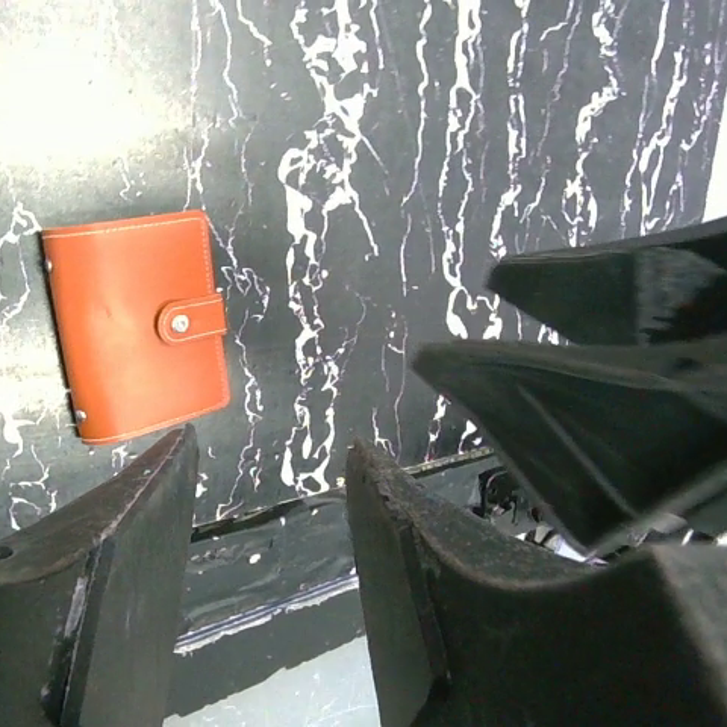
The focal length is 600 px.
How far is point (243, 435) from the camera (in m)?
0.353
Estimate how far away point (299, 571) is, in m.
0.405
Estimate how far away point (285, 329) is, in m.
0.354
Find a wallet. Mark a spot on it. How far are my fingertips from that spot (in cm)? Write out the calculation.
Where the fingertips would meet: pixel (269, 443), depth ~ 14.9 cm
Wallet: pixel (141, 321), depth ~ 28.5 cm
Ahead = object depth - fingertip depth = 28.5 - 14.9 = 13.6 cm
Right of the fingertips ~ -6.3 cm
Down from the fingertips ~ -4.1 cm
Straight-line distance = sqrt(ahead**2 + right**2 + down**2) = sqrt(13.6**2 + (-6.3)**2 + (-4.1)**2) = 15.5 cm
